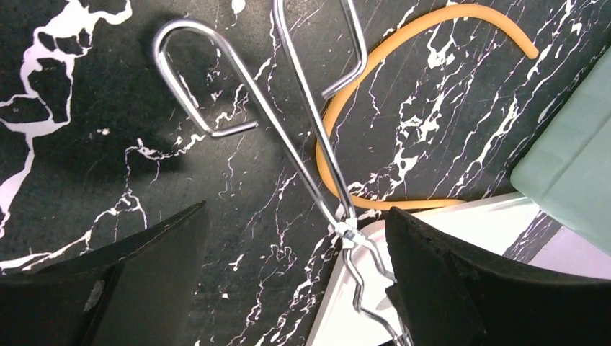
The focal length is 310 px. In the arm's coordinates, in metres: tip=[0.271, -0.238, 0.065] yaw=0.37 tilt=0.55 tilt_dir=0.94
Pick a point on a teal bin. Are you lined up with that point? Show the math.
Teal bin: pixel (560, 176)
Spot straight below the gripper: (258, 165)
Offset right in the picture ≈ 0.284 m
Offset up in the picture ≈ -0.065 m
Picture right, in the arm's axes = (cos(yaw), sin(yaw)) = (cos(0.37), sin(0.37)) = (0.932, 0.362)
Picture up, in the arm's axes = (-sin(yaw), cos(yaw)) = (-0.362, 0.932)
Move = offset right × picture right + offset up × picture up = 0.284 × (0.932, 0.362) + (-0.065) × (-0.362, 0.932) = (0.288, 0.042) m
Goal = tip + move = (0.271, -0.238) + (0.288, 0.042) = (0.559, -0.196) m
Length of the move = √(0.288² + 0.042²) = 0.291 m
Lined up (within 0.02 m)? 0.291 ≥ 0.02, so no
